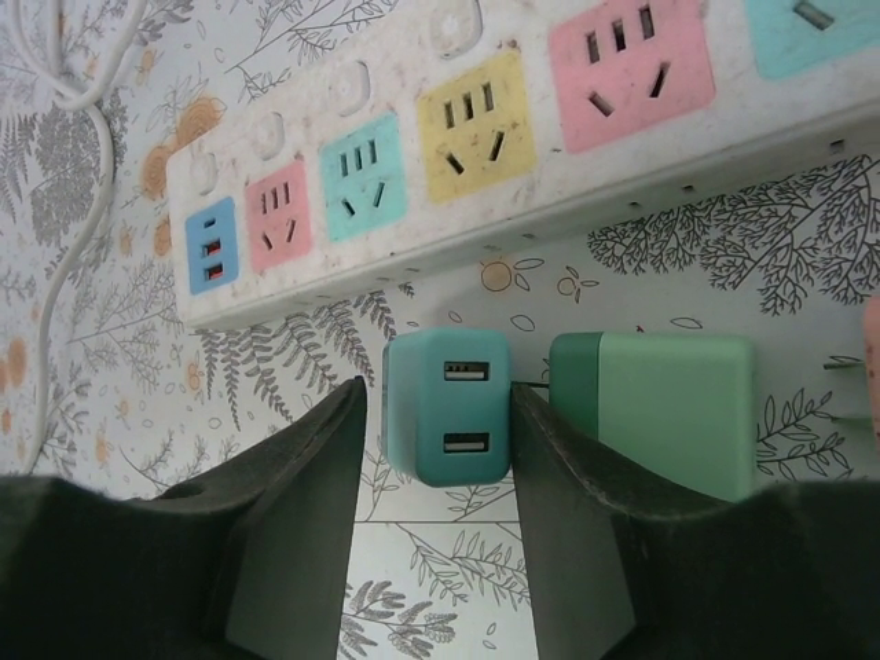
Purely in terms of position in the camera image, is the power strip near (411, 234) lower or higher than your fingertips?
higher

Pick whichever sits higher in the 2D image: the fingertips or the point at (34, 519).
the fingertips

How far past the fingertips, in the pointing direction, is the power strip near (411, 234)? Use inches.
1.6

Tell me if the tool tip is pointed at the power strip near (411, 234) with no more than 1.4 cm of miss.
no

